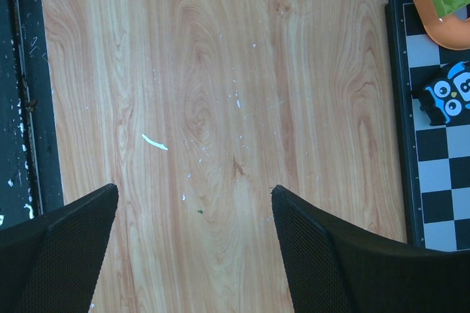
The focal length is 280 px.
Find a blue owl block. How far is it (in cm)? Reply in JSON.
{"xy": [452, 94], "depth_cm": 29.5}
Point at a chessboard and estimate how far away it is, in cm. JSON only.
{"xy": [440, 149], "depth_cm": 31.5}
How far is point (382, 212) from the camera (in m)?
0.335
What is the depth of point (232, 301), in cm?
33.0
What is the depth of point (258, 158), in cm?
32.8
